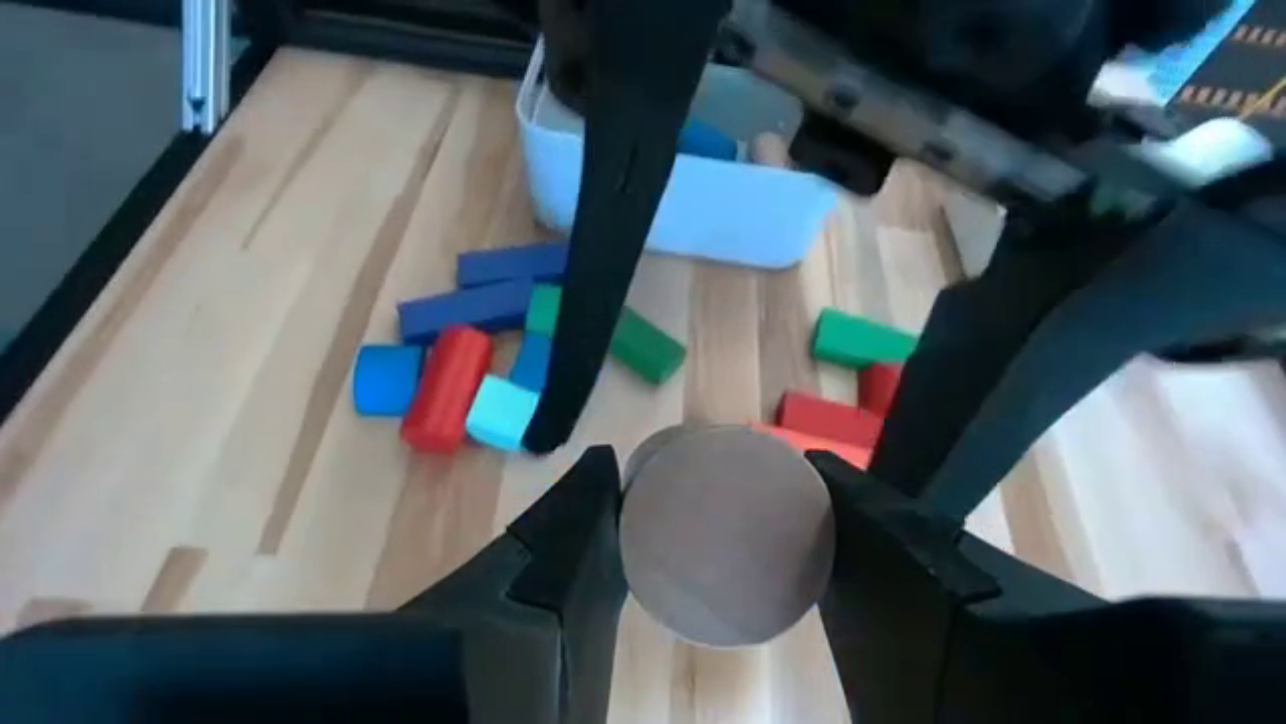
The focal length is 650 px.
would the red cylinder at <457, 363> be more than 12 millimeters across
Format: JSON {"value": true}
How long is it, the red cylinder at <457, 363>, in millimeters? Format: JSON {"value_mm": 66}
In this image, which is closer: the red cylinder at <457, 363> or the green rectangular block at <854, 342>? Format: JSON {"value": "red cylinder"}
